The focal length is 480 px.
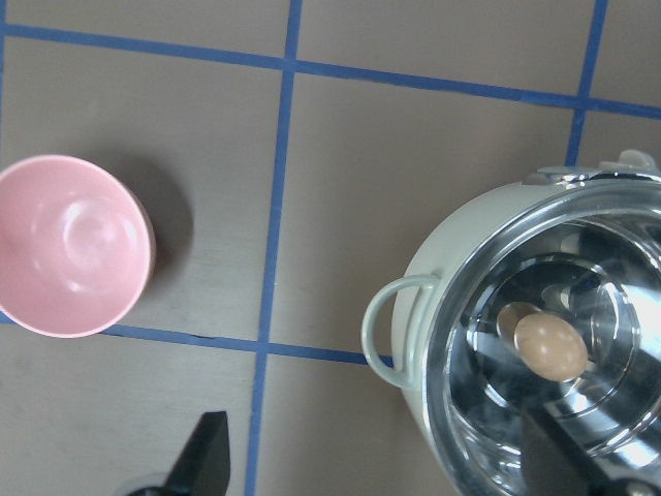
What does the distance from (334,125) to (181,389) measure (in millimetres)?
282

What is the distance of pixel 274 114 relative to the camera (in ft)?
1.40

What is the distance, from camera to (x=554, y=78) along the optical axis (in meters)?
0.42

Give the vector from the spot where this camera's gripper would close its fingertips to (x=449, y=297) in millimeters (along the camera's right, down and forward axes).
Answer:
(55, -29, 118)

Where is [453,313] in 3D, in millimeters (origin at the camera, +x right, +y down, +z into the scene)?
(69, 39, 279)

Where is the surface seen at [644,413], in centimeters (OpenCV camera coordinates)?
(23.5, 12.7, 36.1)

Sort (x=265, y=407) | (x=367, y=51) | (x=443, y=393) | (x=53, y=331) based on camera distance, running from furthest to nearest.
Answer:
1. (x=265, y=407)
2. (x=367, y=51)
3. (x=53, y=331)
4. (x=443, y=393)

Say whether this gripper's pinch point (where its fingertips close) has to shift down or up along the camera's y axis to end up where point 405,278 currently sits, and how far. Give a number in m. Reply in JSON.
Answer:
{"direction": "up", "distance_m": 0.038}

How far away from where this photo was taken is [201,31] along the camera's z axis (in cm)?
41.9

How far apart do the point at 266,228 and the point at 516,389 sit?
0.25 m

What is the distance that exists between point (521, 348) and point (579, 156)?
20.1cm

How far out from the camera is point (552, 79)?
1.377 feet

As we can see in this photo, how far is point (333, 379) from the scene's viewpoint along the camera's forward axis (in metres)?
0.45

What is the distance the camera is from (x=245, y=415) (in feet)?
1.48

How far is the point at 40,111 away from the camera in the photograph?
1.404ft

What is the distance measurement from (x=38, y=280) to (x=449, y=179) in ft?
1.20

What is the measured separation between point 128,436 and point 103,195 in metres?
0.23

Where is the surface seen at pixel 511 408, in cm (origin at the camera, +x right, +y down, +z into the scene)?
(13.3, 12.1, 35.9)

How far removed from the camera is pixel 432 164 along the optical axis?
0.43 m

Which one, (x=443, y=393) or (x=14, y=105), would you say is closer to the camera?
(x=443, y=393)

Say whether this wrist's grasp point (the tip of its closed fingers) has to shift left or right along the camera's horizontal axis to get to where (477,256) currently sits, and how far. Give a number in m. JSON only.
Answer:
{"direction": "right", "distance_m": 0.073}

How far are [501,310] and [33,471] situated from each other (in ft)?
1.51

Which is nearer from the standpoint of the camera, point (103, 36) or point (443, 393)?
point (443, 393)

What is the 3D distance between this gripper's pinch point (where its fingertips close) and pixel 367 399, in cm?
30.0

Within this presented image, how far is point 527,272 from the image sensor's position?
377 millimetres

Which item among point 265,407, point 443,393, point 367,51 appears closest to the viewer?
point 443,393
